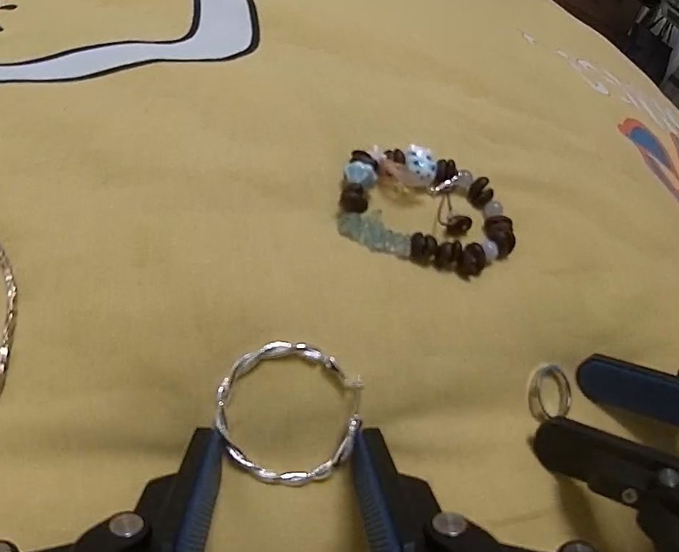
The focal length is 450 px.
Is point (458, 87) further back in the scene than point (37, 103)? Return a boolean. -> true
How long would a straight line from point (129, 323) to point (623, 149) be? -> 33.3 cm
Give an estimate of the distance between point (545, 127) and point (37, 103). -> 26.7 cm
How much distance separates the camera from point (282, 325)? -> 12.6 cm
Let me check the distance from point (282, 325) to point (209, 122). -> 9.1 cm
